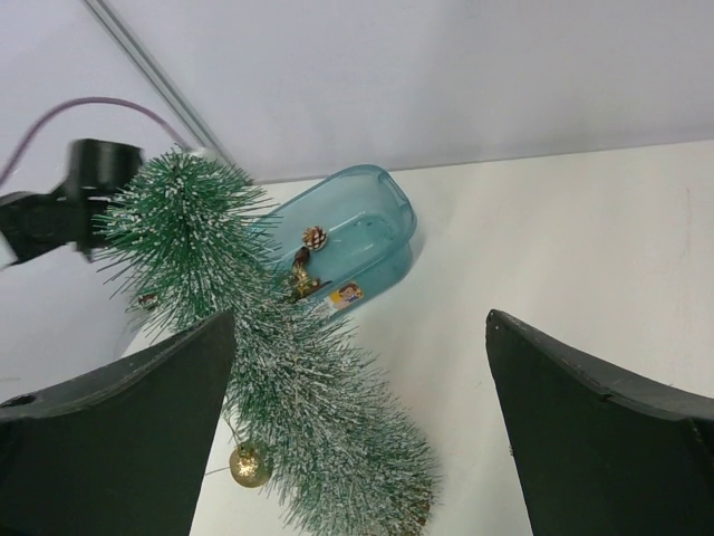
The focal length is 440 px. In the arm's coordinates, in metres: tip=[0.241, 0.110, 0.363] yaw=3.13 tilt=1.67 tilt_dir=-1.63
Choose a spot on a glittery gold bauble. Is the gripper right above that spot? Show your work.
Glittery gold bauble: pixel (251, 471)
Going straight down, the gripper lands: below the picture
Offset right in the picture ≈ -0.188 m
Offset up in the picture ≈ 0.043 m
Picture right, in the arm's axes = (cos(yaw), sin(yaw)) = (cos(3.13), sin(3.13)) = (-1.000, 0.012)
Picture up, in the arm's axes = (-sin(yaw), cos(yaw)) = (-0.012, -1.000)
Move = offset right × picture right + offset up × picture up = -0.188 × (-1.000, 0.012) + 0.043 × (-0.012, -1.000) = (0.187, -0.045) m
Goal = tip + move = (0.241, 0.110) + (0.187, -0.045) = (0.428, 0.065) m
Distance to move = √(0.187² + (-0.045)²) = 0.192 m
Lined up (within 0.02 m)? 0.192 ≥ 0.02, so no
